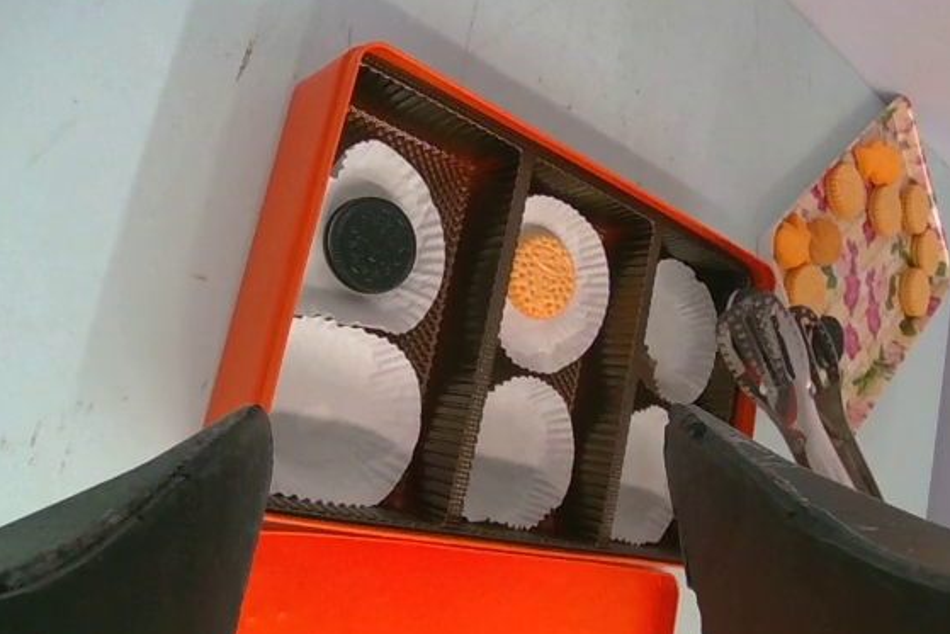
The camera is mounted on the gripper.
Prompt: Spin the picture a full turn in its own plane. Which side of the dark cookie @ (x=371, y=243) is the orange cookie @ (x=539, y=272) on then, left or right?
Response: right

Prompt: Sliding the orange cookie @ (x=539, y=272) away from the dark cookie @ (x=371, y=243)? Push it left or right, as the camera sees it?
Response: right

